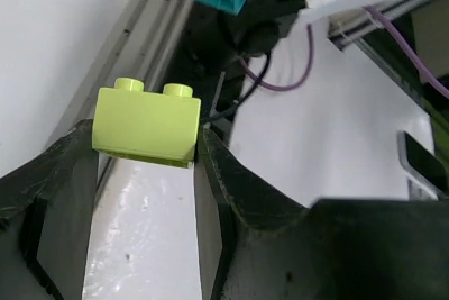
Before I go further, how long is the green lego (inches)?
1.2 in.

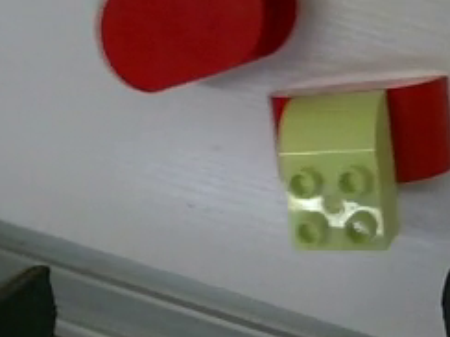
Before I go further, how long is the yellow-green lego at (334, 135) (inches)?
2.0 in.

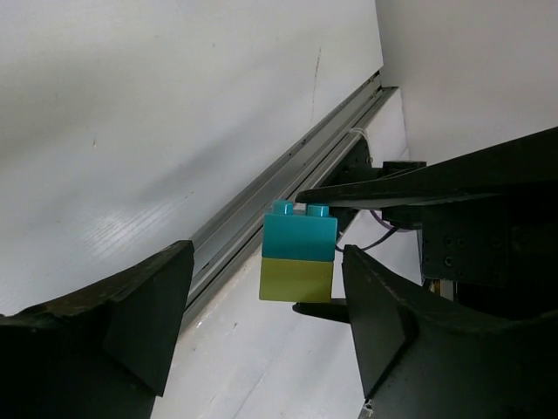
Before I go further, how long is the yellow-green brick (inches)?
1.2 in.

